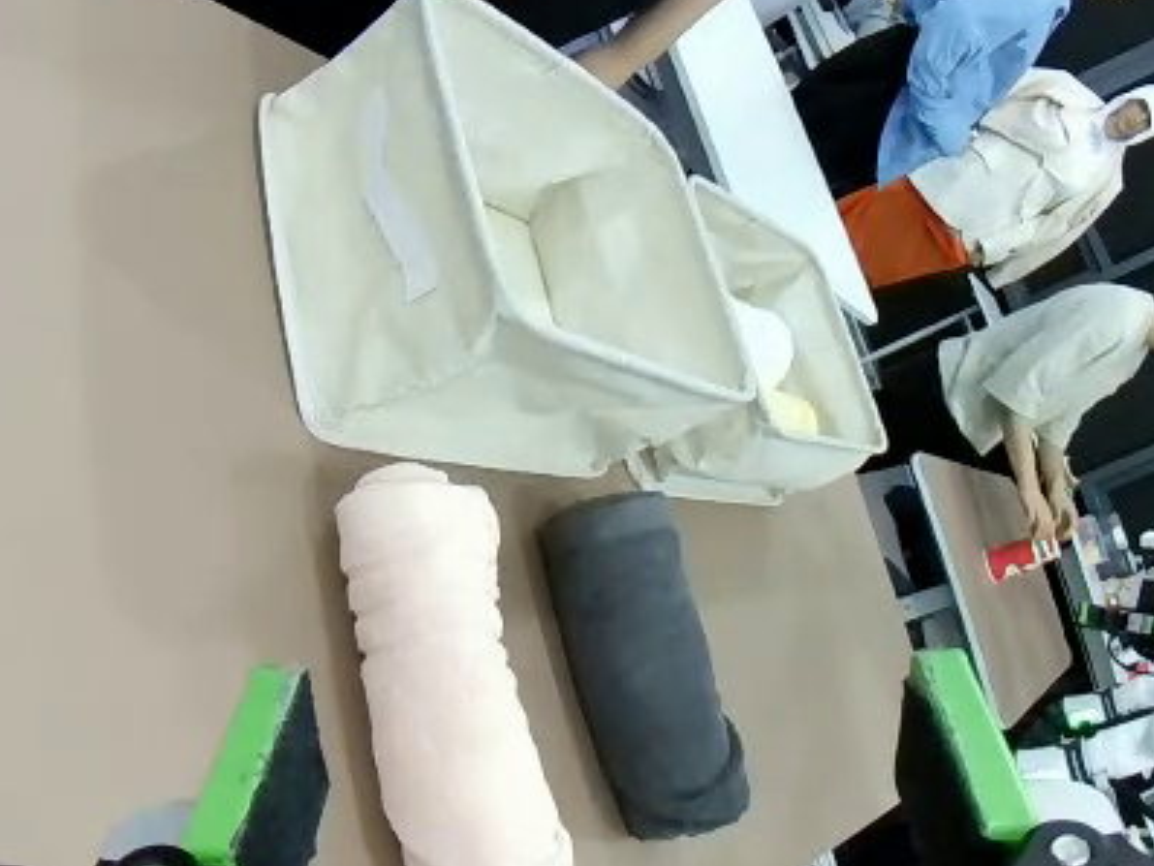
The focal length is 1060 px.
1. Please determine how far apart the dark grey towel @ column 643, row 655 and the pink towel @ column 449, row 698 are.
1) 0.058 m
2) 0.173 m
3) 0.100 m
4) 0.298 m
2
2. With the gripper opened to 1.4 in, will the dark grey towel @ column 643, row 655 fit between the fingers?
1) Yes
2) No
2
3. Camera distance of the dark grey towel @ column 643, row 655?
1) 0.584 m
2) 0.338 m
1
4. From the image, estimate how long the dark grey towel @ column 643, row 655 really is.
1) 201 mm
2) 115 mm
1
